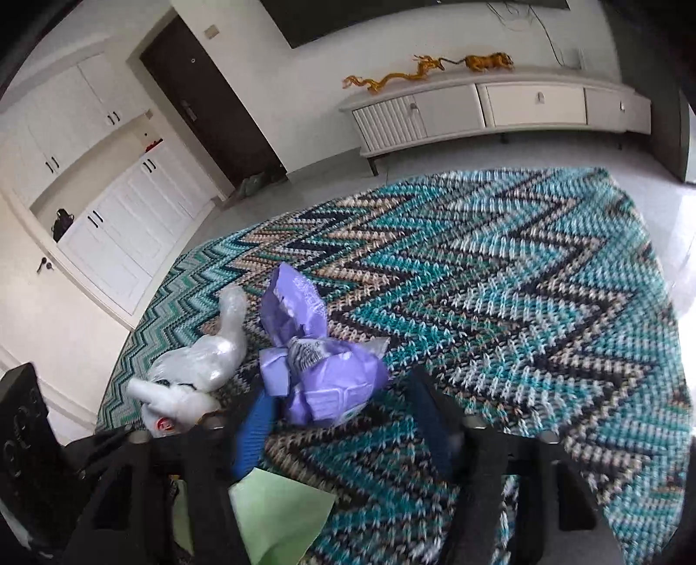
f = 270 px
Q: How far do you reckon pixel column 495, row 453 is from pixel column 440, row 462 (centimeters)?
A: about 1.9 cm
Q: Between pixel column 433, row 271 and pixel column 319, row 318, how far is it (centimeters)?
A: about 7.1 cm
Q: Please tell me whether pixel column 422, row 407 or pixel column 440, row 462 is farther from the camera.
A: pixel column 422, row 407
Q: Let me know the depth of pixel column 349, row 119. (Unit: centimeters)
A: about 102.8 cm
Q: I'd like the distance from the camera to pixel column 319, row 318. (Unit: centimeters)
A: about 13.8 cm
Q: How far away from the viewer does pixel column 495, row 453 sit (centimeters)?
A: about 5.7 cm
Q: Give the depth of pixel column 433, row 271 relative to the camera. (Unit: centimeters)
A: about 15.0 cm
Q: Need depth of pixel column 395, row 175 from the camera. (Unit: centimeters)
A: about 115.8 cm
